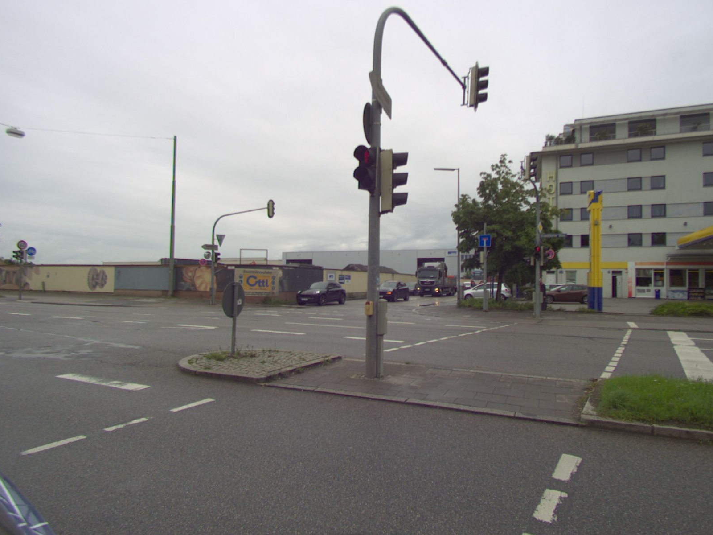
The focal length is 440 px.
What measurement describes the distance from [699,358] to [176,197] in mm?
31165

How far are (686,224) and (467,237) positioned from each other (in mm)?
29967

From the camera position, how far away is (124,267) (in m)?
34.0

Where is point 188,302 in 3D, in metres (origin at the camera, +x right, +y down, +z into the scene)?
(-11.26, 2.28, 29.77)

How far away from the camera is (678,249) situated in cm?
4123

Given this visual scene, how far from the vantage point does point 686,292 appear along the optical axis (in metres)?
41.1

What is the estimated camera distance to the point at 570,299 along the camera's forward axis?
33.3 metres

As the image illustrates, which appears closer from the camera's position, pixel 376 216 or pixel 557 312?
pixel 376 216

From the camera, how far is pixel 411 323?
17961 mm

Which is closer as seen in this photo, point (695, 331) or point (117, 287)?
point (695, 331)

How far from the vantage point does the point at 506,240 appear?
23.1 m

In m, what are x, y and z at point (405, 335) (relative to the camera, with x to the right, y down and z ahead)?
(1.32, 1.78, 11.93)

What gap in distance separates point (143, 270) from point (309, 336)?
86.8 ft

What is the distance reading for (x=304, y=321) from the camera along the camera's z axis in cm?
1699

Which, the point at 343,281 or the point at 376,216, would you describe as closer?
the point at 376,216

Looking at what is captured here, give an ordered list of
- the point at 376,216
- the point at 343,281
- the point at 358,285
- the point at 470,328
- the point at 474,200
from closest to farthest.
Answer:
the point at 376,216 → the point at 470,328 → the point at 474,200 → the point at 343,281 → the point at 358,285

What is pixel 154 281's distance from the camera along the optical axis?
32629 millimetres

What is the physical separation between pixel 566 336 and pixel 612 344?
2036mm

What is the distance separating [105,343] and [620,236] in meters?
47.1

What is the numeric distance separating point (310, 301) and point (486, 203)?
42.3 ft

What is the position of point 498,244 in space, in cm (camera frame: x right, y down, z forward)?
(737, -119, 2314)

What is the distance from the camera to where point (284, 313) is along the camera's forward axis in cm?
2192

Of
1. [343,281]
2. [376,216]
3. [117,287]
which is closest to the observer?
[376,216]
